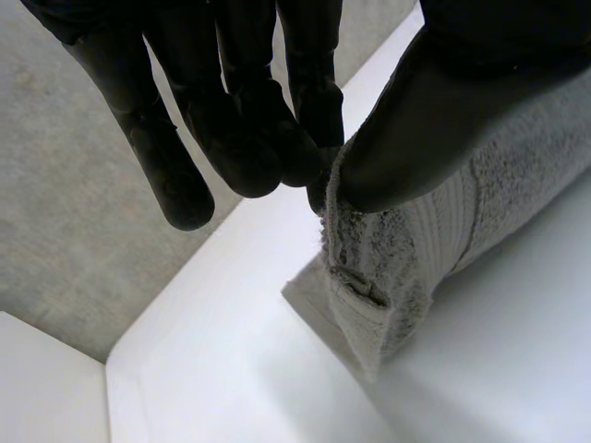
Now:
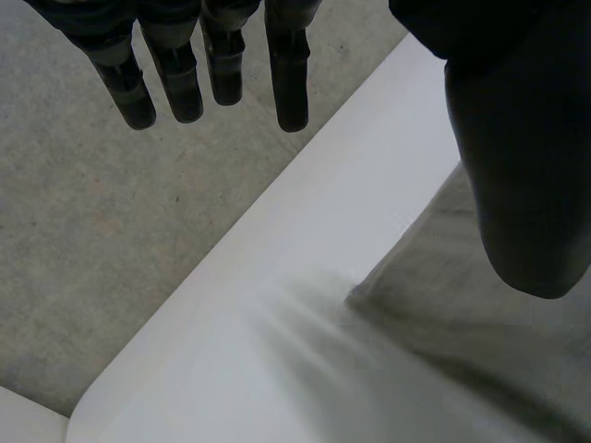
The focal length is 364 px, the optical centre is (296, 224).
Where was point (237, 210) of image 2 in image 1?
[234, 200]
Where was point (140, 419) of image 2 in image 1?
[171, 352]
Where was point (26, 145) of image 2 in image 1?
[69, 148]
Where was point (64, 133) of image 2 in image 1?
[97, 138]
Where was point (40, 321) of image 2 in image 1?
[80, 288]
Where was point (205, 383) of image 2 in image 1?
[221, 322]
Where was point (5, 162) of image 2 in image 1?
[53, 162]
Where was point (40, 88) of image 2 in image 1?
[79, 103]
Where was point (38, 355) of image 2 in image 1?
[78, 315]
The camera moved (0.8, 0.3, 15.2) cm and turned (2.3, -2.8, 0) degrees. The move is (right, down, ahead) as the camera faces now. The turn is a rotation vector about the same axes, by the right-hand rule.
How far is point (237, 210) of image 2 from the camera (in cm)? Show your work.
Same point in image 1: (234, 200)
Lens distortion: small
Corrected for the turn = (234, 200) rotated by (-2.3, 2.8, 0) degrees = (252, 215)
Disparity in x = 252 - 237 = 15 px
Pixels from centre = 252 - 296 = -44 px
Depth = (focal length × move right - pixels from centre × move ahead) / disparity = (364 × 0.8 - (-44) × 15.2) / 15 = (291.2 - (-668.8)) / 15 = 960 / 15 = 64.0 cm
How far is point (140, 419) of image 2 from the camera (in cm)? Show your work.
Same point in image 1: (171, 352)
Lens distortion: small
Corrected for the turn = (171, 352) rotated by (-2.3, 2.8, 0) degrees = (189, 367)
Disparity in y = 367 - 419 = -52 px
Pixels from centre = 367 - 224 = 143 px
Depth = (focal length × move down - pixels from centre × move ahead) / disparity = (364 × 0.3 - 143 × 15.2) / (-52) = (109.2 - 2173.6) / (-52) = -2064.4 / (-52) = 39.7 cm
